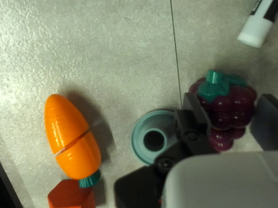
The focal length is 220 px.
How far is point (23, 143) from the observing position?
0.196 m

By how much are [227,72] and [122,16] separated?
0.325 ft

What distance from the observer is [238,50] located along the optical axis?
0.187 metres

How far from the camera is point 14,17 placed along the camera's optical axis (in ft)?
0.522

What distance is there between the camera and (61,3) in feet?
0.522

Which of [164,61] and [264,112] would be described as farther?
[164,61]

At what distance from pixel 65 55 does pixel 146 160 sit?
0.116 m

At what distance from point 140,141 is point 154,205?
108 millimetres

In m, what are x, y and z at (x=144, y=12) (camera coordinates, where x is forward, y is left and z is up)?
(0.168, -0.004, 0.068)

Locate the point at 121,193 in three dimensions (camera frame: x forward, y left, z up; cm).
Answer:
(9.3, 0.7, -3.7)

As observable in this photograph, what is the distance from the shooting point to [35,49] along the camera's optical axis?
0.552ft

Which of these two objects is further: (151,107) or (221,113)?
(151,107)

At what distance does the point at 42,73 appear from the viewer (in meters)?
0.176

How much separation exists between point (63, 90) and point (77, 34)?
0.154 feet

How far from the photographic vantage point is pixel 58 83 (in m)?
0.180

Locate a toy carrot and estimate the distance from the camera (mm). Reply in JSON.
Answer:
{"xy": [70, 135], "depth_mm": 165}

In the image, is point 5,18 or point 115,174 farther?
point 115,174

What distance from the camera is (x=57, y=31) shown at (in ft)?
0.544
